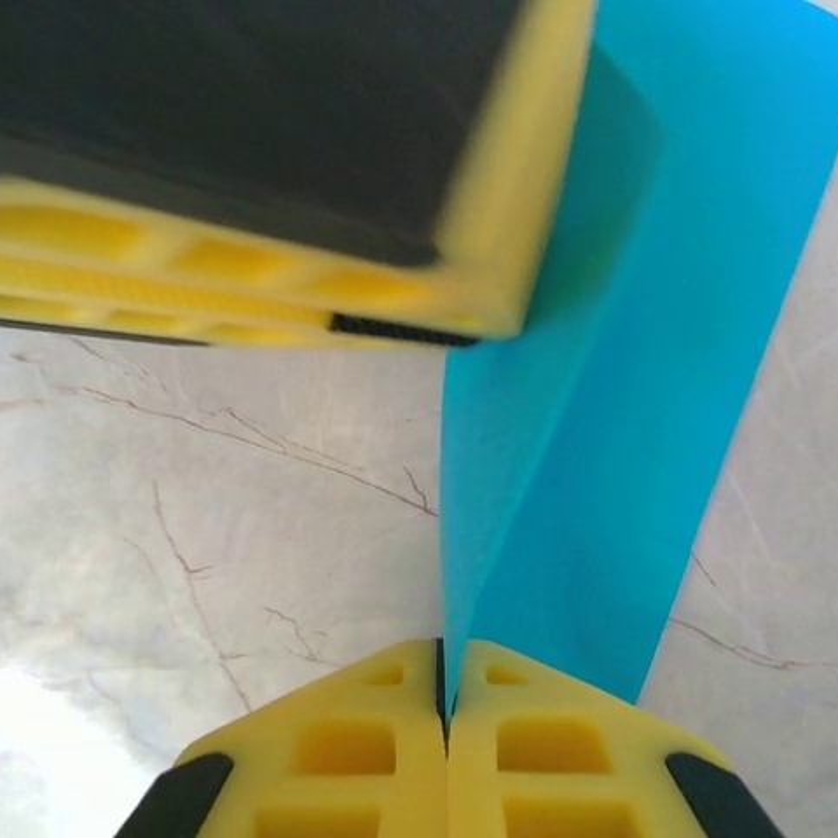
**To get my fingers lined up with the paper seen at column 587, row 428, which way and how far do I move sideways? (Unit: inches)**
0.9 inches right

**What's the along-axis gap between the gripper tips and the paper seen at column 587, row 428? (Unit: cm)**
~3.2 centimeters

